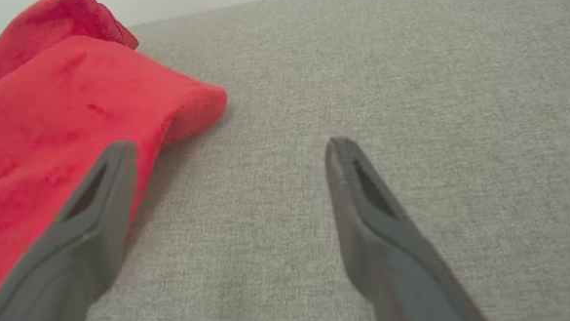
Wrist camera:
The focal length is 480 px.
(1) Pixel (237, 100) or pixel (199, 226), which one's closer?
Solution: pixel (199, 226)
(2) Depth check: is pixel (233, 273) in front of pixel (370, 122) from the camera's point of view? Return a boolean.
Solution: true
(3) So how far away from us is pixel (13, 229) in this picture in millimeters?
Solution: 213mm
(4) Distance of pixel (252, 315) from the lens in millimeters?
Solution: 169mm
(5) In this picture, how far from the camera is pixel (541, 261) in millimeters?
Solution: 163mm
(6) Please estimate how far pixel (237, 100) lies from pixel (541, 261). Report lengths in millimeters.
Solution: 167mm
